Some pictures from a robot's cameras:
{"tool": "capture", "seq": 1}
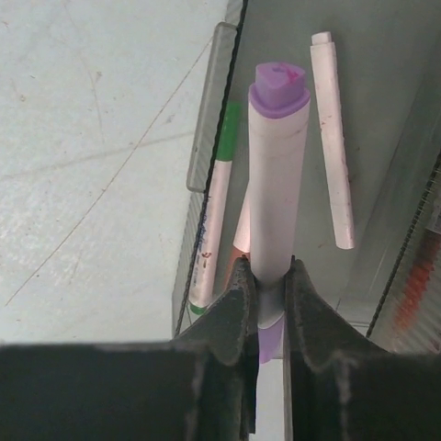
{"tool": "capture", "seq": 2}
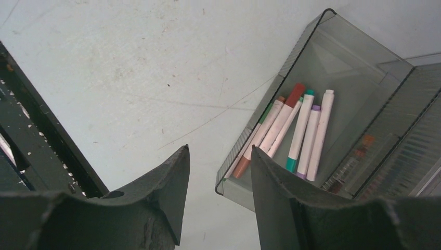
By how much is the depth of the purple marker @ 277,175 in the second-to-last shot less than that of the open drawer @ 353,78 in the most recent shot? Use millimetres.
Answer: 208 millimeters
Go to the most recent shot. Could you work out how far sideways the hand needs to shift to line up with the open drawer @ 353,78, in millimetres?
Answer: Right 178 millimeters
